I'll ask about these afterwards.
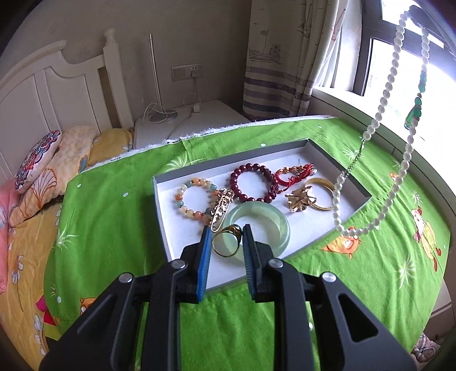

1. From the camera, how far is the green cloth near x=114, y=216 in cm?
about 21.8 cm
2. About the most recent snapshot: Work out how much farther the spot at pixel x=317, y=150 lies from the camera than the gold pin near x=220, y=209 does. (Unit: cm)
about 7.9 cm
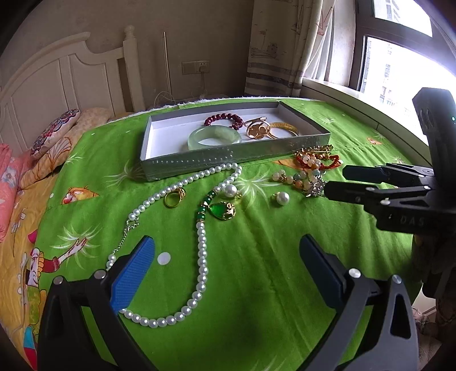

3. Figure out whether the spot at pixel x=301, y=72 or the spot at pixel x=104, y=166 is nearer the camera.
the spot at pixel x=104, y=166
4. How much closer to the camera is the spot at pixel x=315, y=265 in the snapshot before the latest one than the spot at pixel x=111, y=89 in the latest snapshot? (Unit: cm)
57.2 cm
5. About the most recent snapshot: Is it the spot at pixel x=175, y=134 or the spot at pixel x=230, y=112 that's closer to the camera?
the spot at pixel x=175, y=134
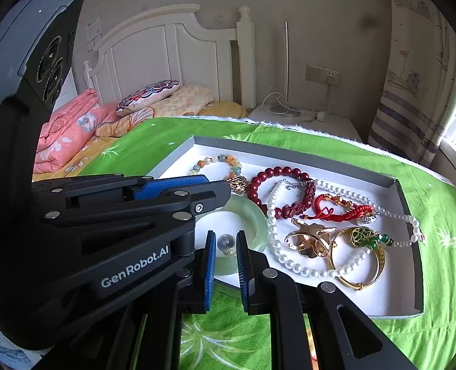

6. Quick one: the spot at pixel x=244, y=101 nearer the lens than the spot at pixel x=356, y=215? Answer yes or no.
no
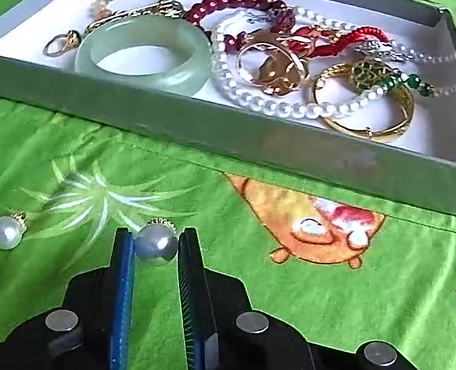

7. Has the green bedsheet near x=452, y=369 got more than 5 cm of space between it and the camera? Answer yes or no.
yes
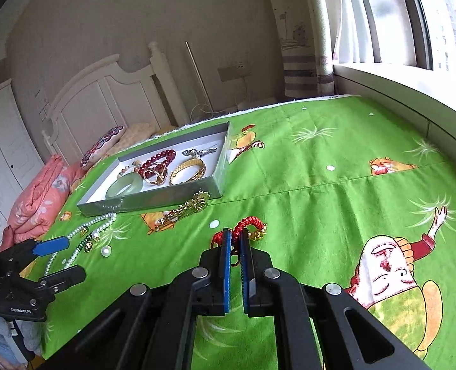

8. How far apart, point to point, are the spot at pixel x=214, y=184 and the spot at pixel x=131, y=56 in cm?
about 121.0 cm
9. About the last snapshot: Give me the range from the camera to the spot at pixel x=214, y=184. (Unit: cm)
about 21.5 cm
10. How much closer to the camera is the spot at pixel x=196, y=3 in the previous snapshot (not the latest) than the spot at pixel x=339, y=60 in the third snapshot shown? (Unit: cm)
36.7 cm
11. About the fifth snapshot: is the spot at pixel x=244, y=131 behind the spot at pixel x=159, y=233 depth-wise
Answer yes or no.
yes
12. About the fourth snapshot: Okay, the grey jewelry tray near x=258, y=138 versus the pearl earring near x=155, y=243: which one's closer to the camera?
the pearl earring
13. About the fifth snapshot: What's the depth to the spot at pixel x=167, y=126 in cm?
about 116.7 cm
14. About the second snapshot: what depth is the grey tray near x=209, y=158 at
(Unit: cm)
about 20.7 cm
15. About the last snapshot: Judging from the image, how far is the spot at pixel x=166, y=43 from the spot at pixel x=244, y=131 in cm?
about 96.1 cm
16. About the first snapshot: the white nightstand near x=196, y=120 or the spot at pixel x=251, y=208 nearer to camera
the spot at pixel x=251, y=208
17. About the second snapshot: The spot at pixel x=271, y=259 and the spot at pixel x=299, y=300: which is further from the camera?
the spot at pixel x=271, y=259
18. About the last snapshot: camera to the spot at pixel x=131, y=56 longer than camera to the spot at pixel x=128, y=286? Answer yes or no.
yes
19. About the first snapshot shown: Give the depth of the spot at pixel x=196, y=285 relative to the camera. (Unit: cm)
about 6.9 cm
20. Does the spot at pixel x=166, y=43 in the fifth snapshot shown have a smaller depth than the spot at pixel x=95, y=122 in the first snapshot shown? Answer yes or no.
no
